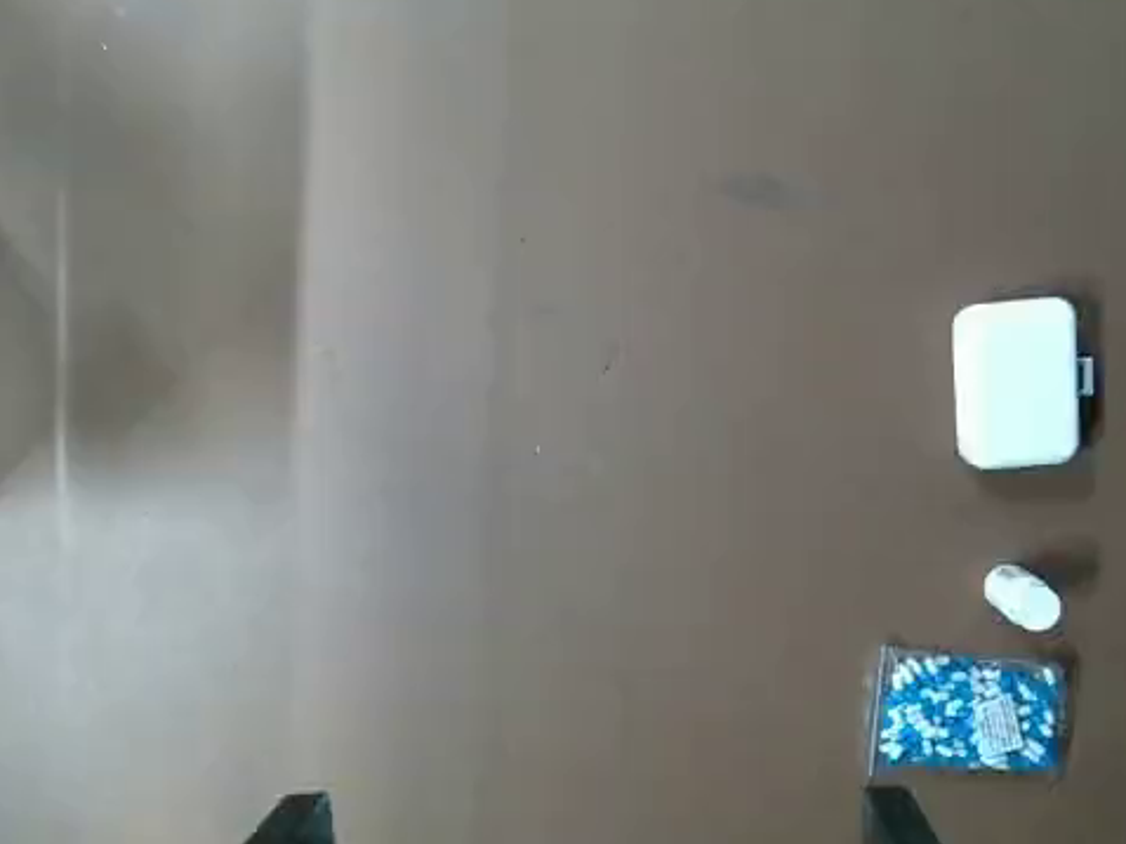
Prompt: Would it be wrong to say the blue packet at pixel (x=952, y=710) is in the right half of the picture?
Response: no

Prompt: In a per-half count of items, which half's total, right or left, does the blue packet at pixel (x=952, y=710) not add to?
Response: left

